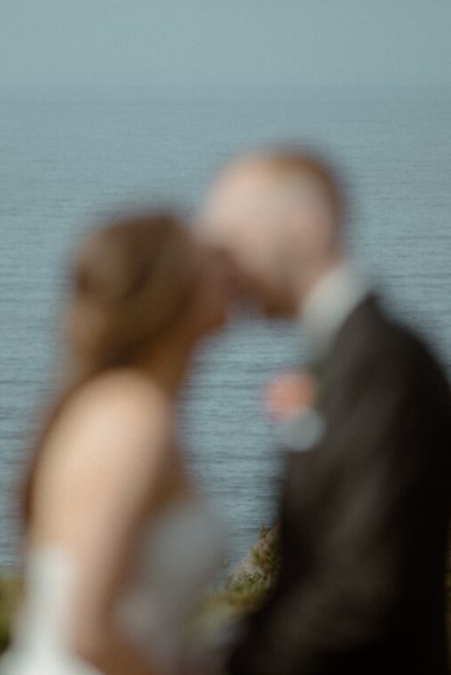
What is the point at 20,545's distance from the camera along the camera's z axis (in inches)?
292

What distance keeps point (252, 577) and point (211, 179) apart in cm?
2662

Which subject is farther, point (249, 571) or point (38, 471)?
point (249, 571)

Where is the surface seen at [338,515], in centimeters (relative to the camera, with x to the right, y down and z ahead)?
(27, 43, 661)

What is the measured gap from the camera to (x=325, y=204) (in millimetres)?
6708

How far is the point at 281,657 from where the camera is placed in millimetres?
6655

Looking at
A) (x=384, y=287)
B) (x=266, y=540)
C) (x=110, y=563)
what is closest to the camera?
(x=110, y=563)

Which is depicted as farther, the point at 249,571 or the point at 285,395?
the point at 249,571

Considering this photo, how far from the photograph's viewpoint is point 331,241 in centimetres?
680

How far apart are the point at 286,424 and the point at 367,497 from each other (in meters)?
0.37

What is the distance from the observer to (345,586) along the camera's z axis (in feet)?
21.5

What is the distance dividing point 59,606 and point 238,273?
0.93 metres

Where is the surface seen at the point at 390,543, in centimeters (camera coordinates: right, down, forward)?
(40, 49, 654)

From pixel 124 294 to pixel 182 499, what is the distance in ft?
1.72

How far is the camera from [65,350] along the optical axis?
22.8 ft

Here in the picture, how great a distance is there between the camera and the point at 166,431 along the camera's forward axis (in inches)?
257

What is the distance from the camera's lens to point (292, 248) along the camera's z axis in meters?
6.74

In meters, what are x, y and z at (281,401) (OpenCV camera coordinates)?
(0.14, 0.16, 6.86)

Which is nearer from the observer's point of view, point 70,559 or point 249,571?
point 70,559

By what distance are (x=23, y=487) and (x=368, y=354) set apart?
95cm

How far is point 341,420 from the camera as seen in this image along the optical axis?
6.70 metres

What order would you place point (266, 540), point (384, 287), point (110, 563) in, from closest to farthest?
point (110, 563), point (384, 287), point (266, 540)

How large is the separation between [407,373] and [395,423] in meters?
0.18
